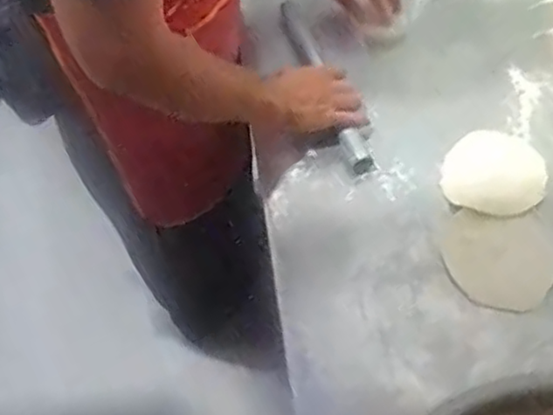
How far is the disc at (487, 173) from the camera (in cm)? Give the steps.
Edges: (440, 173), (547, 173)
Real span ≈ 12.5 cm
Apparent span = 547 − 440 = 107 px
Focal length ≈ 690 px
Depth = focal length × real span / apparent span = 690 × 12.5 / 107 = 80.6 cm
